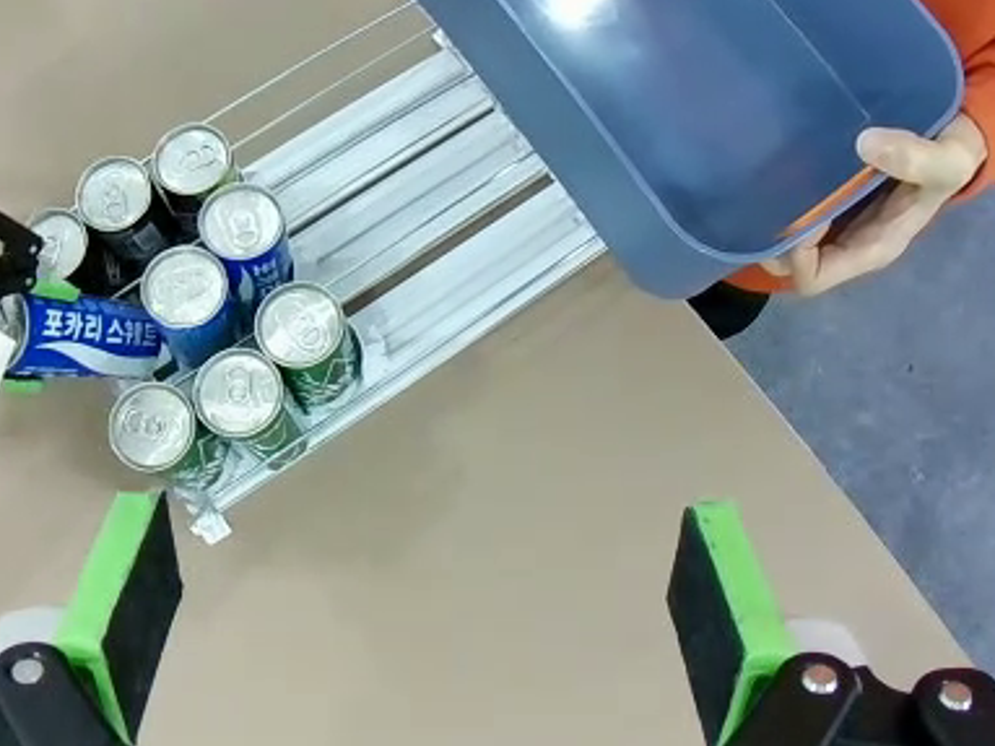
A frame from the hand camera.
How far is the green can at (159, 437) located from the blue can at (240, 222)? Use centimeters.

13.8 centimeters

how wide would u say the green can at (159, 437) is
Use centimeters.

4.6 centimeters

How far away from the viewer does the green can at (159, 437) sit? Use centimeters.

51.0 centimeters

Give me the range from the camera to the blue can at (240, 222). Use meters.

0.557 meters

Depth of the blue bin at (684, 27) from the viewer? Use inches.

21.0 inches

